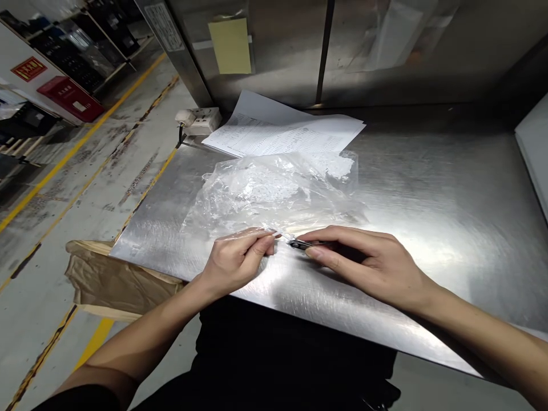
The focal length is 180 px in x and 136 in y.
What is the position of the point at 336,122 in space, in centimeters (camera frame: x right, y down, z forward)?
(13.0, -23.5, 40.7)

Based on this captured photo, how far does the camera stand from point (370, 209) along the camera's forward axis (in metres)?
0.316

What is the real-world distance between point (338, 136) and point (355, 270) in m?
0.341

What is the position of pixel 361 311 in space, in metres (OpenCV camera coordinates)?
(0.108, 0.180, 0.255)

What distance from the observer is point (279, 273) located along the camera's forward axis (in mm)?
279

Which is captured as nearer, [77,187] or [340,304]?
[340,304]

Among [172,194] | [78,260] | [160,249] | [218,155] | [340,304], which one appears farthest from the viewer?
[78,260]

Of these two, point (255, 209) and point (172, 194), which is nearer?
point (255, 209)

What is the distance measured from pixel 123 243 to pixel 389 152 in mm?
566

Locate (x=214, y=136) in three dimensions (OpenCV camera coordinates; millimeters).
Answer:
(-148, -230, 421)

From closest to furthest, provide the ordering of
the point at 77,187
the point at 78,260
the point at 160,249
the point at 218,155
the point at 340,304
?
the point at 340,304 < the point at 160,249 < the point at 218,155 < the point at 78,260 < the point at 77,187

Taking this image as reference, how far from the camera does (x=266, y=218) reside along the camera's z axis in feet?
1.030

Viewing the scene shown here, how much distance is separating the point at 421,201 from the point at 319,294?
0.243m

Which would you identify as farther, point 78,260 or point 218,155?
point 78,260

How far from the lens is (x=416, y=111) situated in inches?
15.70

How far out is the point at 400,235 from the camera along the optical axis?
29.9cm

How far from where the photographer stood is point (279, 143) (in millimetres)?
398

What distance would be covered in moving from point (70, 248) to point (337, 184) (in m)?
0.812

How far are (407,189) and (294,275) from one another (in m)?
0.256

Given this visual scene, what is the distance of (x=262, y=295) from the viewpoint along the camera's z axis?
0.265 m

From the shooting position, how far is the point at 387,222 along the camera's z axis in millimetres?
308

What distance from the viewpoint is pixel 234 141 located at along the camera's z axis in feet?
1.351

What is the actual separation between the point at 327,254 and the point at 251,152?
31.7cm
